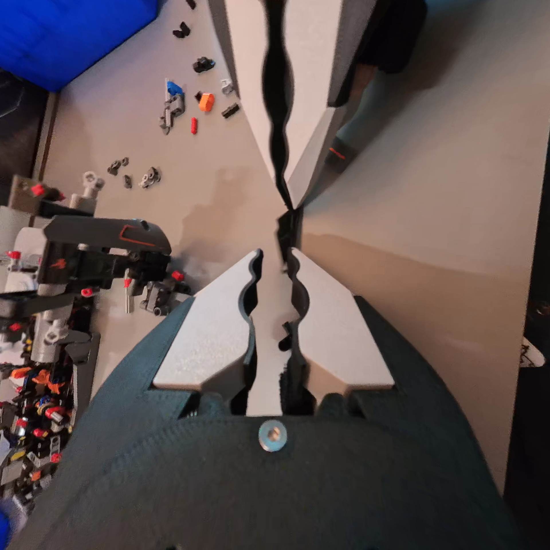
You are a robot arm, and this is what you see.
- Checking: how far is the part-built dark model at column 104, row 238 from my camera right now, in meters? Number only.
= 0.14
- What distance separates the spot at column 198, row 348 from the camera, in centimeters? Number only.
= 7
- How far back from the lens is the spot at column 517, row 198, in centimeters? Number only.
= 11
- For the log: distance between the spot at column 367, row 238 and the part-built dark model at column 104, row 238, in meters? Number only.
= 0.16
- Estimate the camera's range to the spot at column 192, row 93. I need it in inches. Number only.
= 9
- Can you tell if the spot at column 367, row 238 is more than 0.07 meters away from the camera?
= yes
